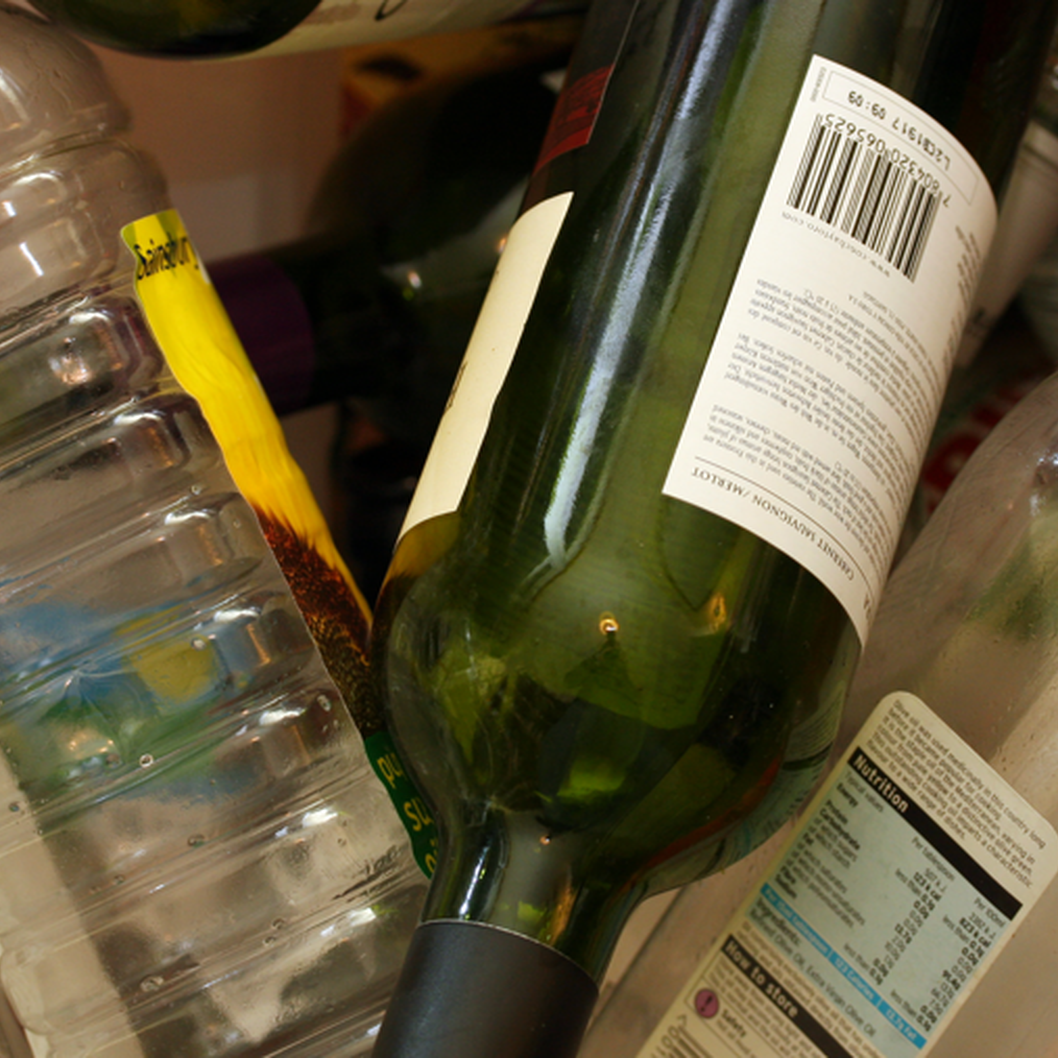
Of the yellow label at (x=266, y=485) and the wine bottle back label at (x=839, y=332), the shallower in depth is the wine bottle back label.
The real-world distance between the wine bottle back label at (x=839, y=332) and the wine bottle neck at (x=531, y=890) is approximately 3.8 inches.
Physically, the yellow label at (x=266, y=485) is about 5.1 inches in length.
